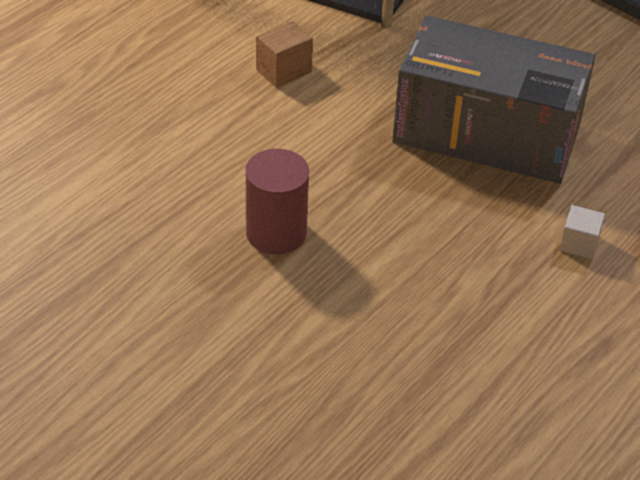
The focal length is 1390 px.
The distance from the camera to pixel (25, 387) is 86.3 centimetres.
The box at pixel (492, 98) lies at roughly 97.4 centimetres from the camera.
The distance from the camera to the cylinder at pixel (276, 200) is 91.2 centimetres.
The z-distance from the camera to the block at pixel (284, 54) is 105.5 centimetres.
